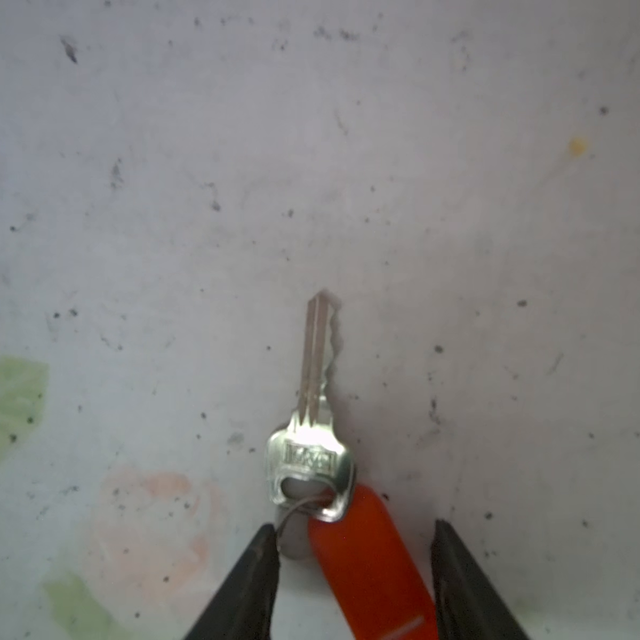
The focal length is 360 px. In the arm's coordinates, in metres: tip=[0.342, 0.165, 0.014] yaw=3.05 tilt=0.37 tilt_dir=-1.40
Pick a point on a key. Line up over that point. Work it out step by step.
Key: pixel (308, 456)
Going straight down, the gripper lands at: (349, 544)
Gap right in the image: about -0.012 m
Gap up in the image: about 0.021 m
Image right, in the arm's axes = (cos(yaw), sin(yaw)) = (cos(3.05), sin(3.05)) = (-0.996, 0.091)
Image up, in the arm's axes = (-sin(yaw), cos(yaw)) = (-0.091, -0.996)
Move = gap right * image right + gap up * image up = -0.012 * (-0.996, 0.091) + 0.021 * (-0.091, -0.996) = (0.010, -0.022) m
Target = tip + move = (0.342, 0.165) + (0.010, -0.022) = (0.352, 0.143) m
Distance to move = sqrt(0.010^2 + (-0.022)^2) = 0.024 m
Lined up before the move (within 0.02 m)? 0.024 >= 0.02, so no
